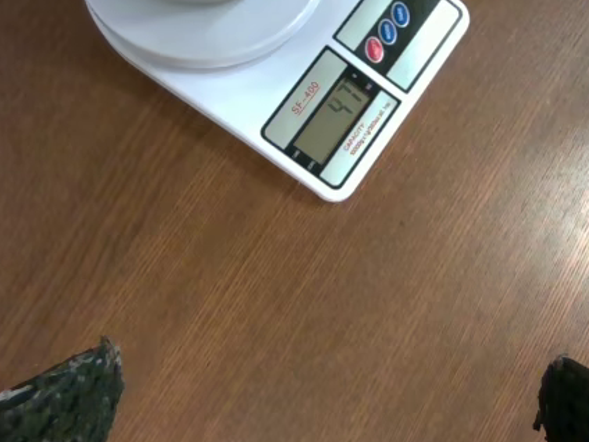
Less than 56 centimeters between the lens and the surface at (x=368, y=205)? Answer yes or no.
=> Yes
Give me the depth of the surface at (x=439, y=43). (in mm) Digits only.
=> 270
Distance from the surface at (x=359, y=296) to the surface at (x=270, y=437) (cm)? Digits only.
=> 9.2
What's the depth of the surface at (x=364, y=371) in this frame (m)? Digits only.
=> 0.257
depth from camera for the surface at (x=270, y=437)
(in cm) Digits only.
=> 25.4
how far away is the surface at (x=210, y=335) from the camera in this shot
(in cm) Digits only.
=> 26.4
